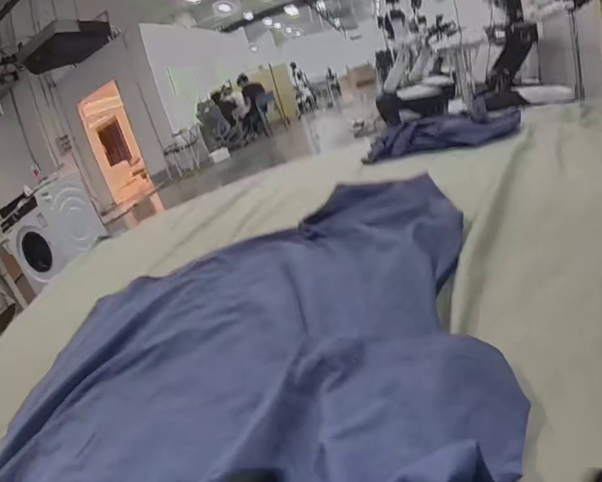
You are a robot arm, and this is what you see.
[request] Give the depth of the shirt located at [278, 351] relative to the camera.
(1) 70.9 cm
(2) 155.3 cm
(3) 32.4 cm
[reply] 3
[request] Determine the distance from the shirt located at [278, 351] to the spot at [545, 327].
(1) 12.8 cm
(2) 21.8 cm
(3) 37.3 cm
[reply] 2
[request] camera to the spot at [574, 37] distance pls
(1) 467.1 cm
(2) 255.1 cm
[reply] 2
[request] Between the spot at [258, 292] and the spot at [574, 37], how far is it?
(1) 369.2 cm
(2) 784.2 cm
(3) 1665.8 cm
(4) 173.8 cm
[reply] 1
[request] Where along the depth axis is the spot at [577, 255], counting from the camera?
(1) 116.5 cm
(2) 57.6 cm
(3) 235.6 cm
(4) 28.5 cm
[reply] 4
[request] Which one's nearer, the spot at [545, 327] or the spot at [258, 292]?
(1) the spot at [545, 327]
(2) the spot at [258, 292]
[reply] 1
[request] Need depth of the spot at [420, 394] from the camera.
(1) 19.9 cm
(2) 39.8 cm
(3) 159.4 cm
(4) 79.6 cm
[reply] 1
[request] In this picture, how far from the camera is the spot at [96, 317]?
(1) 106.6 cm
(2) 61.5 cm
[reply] 2
